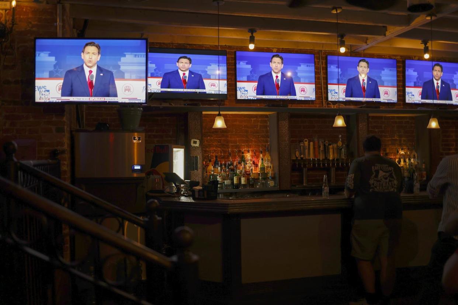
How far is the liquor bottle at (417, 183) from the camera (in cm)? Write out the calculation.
Opposite edges: (416, 172), (416, 193)
Actual size ≈ 23.7 cm
Size in pixels = 193 - 172 = 21 px
Focal length ≈ 420 px
Depth = focal length · actual size / size in pixels = 420 · 23.7 / 21 = 474.0 cm
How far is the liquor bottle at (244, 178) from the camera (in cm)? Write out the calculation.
Opposite edges: (243, 171), (244, 188)
Actual size ≈ 26.6 cm
Size in pixels = √((244 - 243)² + (188 - 171)²) = 17 px
Depth = focal length · actual size / size in pixels = 420 · 26.6 / 17 = 657.2 cm
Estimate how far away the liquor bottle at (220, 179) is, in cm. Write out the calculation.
Opposite edges: (220, 167), (220, 189)
Actual size ≈ 34.6 cm
Size in pixels = 189 - 167 = 22 px
Depth = focal length · actual size / size in pixels = 420 · 34.6 / 22 = 660.5 cm
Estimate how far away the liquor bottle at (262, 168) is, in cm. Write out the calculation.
Opposite edges: (261, 157), (262, 179)
Actual size ≈ 35.7 cm
Size in pixels = √((262 - 261)² + (179 - 157)²) = 22 px
Depth = focal length · actual size / size in pixels = 420 · 35.7 / 22 = 681.5 cm
